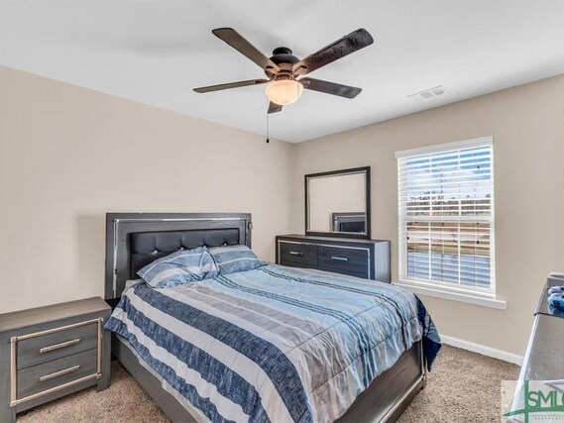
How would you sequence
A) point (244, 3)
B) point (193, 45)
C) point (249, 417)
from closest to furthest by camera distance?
point (249, 417), point (244, 3), point (193, 45)

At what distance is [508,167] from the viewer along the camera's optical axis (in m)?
2.72

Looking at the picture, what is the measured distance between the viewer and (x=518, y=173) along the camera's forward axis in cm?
266

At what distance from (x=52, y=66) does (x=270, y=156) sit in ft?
8.76

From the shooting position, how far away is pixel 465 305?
2981 mm

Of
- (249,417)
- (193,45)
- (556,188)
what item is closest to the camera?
(249,417)

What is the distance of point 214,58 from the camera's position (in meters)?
2.19

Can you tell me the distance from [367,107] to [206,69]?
174cm

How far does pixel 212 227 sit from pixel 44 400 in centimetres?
203

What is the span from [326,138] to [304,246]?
1.64 m

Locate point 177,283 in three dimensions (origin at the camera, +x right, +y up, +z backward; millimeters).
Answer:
(-919, -640, -2603)

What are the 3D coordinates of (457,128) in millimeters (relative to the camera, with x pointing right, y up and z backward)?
(1830, 868, -3030)

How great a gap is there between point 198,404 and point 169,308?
723mm

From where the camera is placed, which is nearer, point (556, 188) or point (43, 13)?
point (43, 13)

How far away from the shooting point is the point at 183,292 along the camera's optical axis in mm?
2360

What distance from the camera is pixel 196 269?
283 cm

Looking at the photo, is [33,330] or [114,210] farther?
[114,210]

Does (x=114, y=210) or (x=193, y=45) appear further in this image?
(x=114, y=210)

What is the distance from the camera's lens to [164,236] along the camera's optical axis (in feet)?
10.1

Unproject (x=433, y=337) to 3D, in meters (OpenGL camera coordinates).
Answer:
(1.17, -0.97, -2.25)

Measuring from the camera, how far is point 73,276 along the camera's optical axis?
2.63m

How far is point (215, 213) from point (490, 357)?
3.24 m

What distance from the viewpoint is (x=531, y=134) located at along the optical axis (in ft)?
8.49
